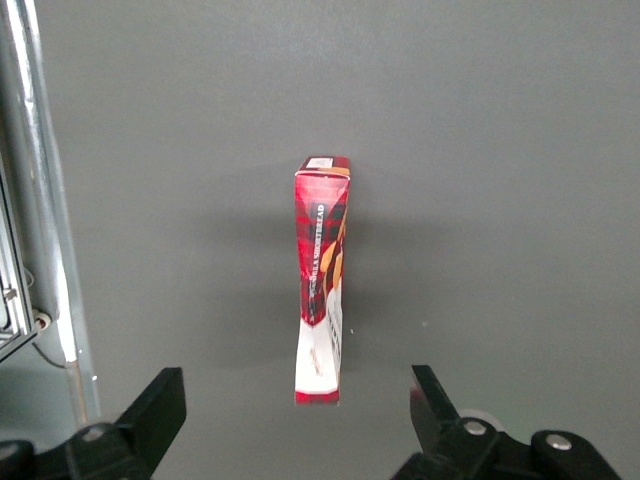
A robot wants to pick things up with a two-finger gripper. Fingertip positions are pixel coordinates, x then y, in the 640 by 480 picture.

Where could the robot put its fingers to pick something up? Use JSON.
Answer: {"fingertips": [[290, 289], [338, 291]]}

